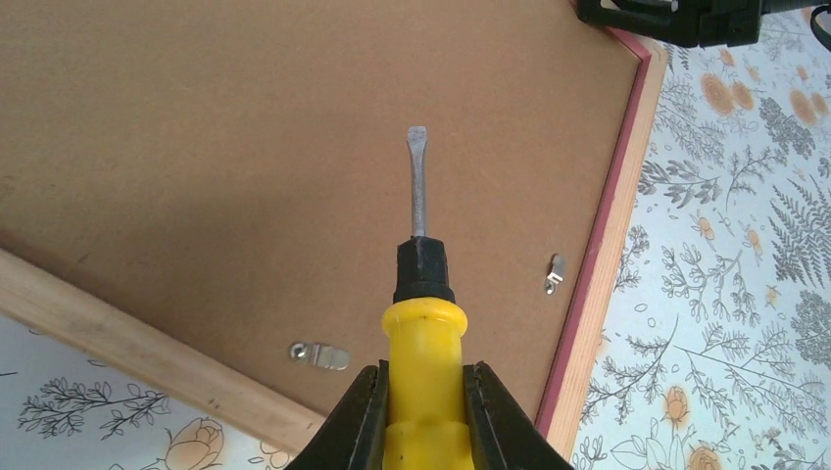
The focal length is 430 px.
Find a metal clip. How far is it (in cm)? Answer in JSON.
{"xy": [318, 354], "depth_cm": 17.2}
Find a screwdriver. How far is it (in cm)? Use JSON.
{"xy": [425, 320], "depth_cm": 8.9}
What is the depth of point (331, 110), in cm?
19.8
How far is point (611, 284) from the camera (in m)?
0.24
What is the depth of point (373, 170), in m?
0.20
